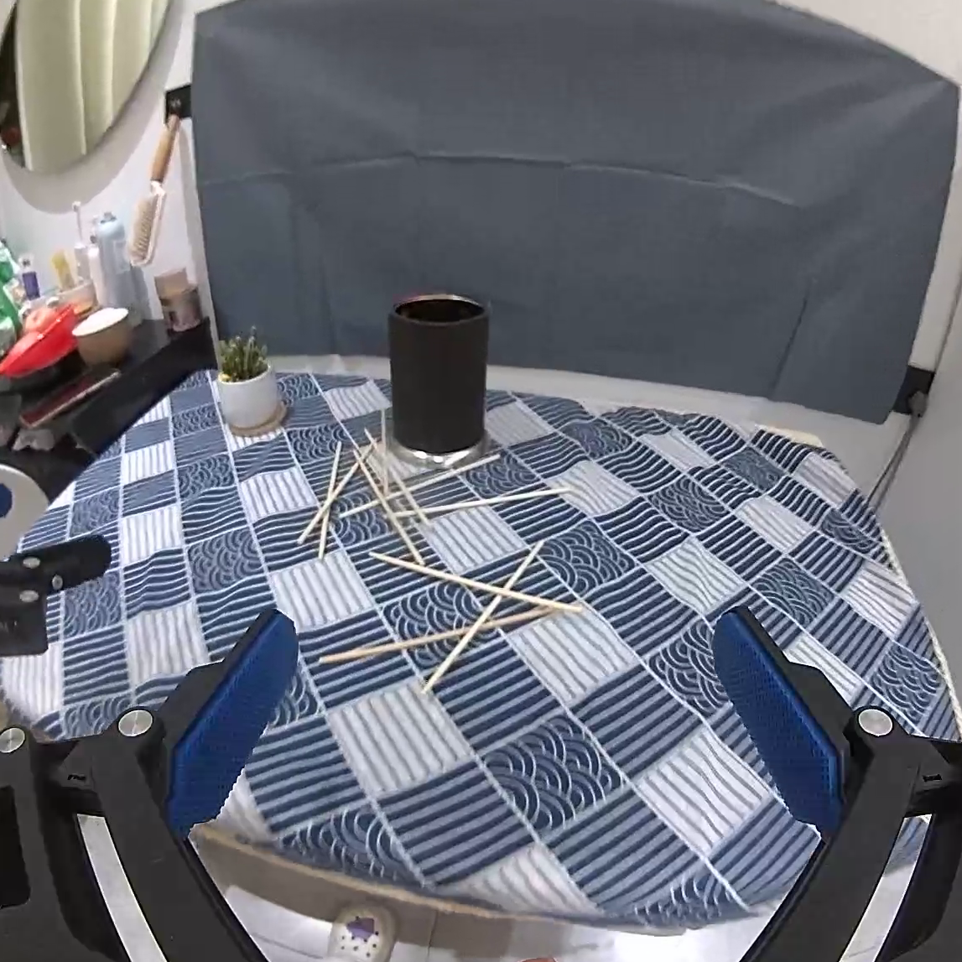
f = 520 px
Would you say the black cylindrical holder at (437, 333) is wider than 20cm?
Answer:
Nope.
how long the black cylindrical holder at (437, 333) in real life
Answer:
It measures roughly 18.2cm.
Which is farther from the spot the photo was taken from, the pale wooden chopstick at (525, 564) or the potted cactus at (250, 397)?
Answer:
The potted cactus, by depth.
